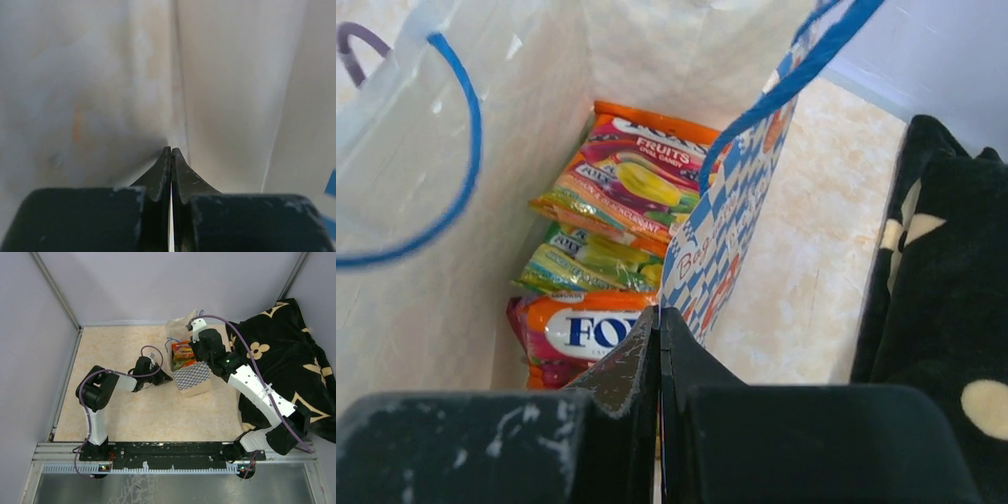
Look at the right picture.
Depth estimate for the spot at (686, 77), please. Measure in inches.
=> 11.8 in or so.
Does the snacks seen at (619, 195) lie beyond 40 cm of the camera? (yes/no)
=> No
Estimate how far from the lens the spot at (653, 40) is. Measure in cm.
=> Somewhere near 27.5 cm.
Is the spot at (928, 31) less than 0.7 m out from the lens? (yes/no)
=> Yes
